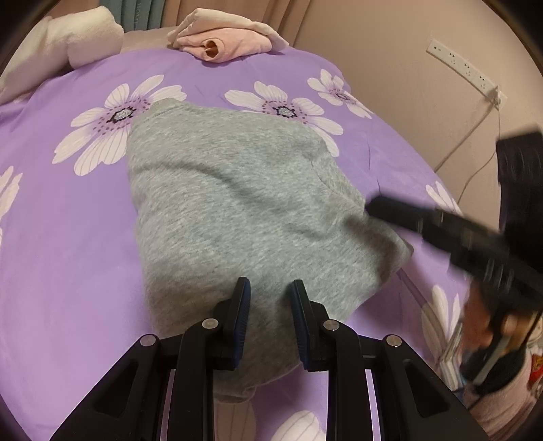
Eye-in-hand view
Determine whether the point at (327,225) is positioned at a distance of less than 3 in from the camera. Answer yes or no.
No
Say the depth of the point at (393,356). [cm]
About 5.5 cm.
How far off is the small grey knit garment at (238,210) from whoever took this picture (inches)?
It's about 5.1 in away.
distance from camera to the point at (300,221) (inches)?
5.6 in from the camera.
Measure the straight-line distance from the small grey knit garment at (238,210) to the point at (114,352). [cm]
Just about 13.0 cm.
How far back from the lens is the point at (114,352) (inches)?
It's roughly 3.7 in from the lens.
